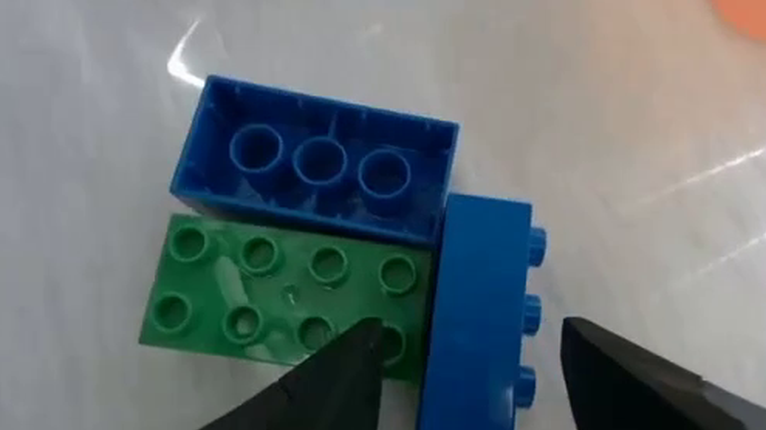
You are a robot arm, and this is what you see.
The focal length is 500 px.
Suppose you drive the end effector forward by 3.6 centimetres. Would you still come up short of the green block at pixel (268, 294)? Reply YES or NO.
NO
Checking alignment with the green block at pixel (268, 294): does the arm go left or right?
Left, no doubt.
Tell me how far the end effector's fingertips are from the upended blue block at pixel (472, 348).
Distance is 0.007 metres.
